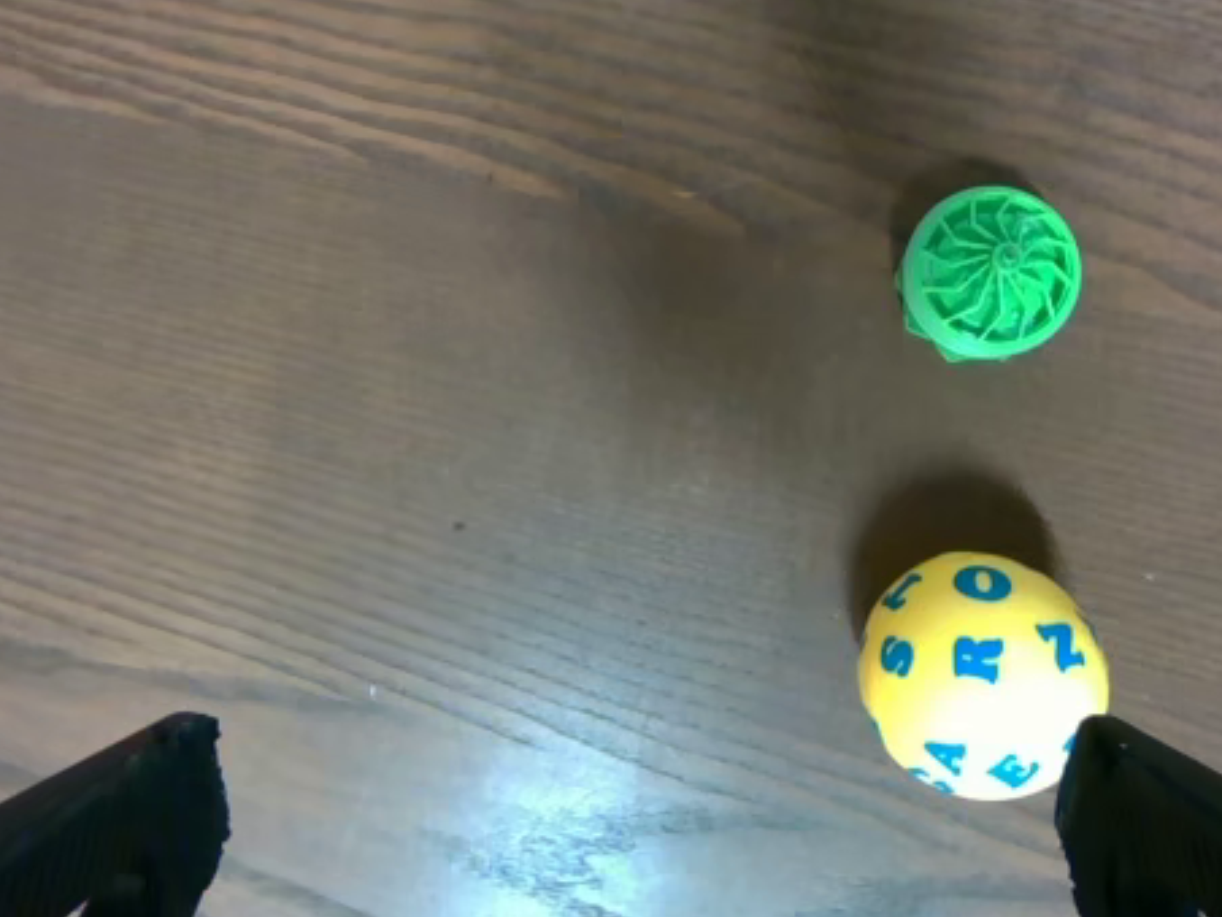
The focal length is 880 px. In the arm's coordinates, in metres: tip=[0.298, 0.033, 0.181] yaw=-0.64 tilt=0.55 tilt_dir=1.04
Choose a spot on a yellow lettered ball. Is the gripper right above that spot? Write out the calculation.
Yellow lettered ball: pixel (985, 669)
Spot straight below the gripper: (661, 611)
Error right in the picture ≈ 0.083 m
Error up in the picture ≈ -0.008 m
Picture right, in the arm's axes = (cos(yaw), sin(yaw)) = (cos(-0.64), sin(-0.64)) = (0.802, -0.597)
Picture up, in the arm's axes = (-sin(yaw), cos(yaw)) = (0.597, 0.802)
Move = error right × picture right + error up × picture up = 0.083 × (0.802, -0.597) + (-0.008) × (0.597, 0.802) = (0.062, -0.056) m
New position = tip + move = (0.298, 0.033) + (0.062, -0.056) = (0.360, -0.023) m
Length of the move = √(0.062² + (-0.056)²) = 0.084 m
Lined up (within 0.02 m)? 0.084 ≥ 0.02, so no
